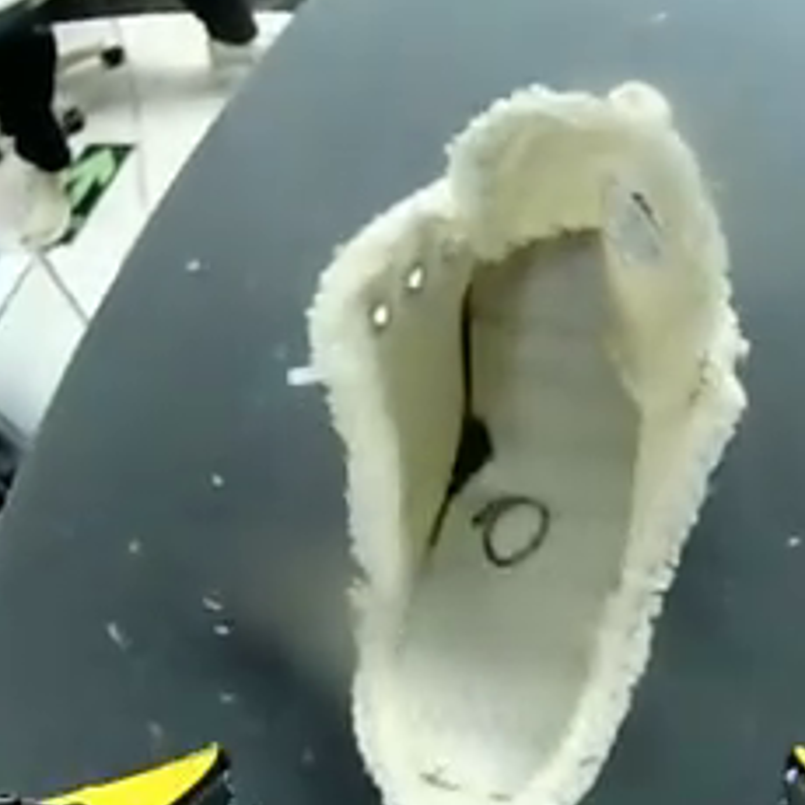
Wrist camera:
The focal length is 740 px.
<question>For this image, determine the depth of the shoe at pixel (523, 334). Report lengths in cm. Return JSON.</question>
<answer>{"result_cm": 25.8}</answer>
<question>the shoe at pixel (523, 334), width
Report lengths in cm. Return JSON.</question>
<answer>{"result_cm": 8.8}</answer>
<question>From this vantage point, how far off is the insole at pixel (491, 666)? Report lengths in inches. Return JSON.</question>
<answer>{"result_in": 8.5}</answer>
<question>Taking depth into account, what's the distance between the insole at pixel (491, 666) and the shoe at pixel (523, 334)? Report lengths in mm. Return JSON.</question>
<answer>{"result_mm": 117}</answer>
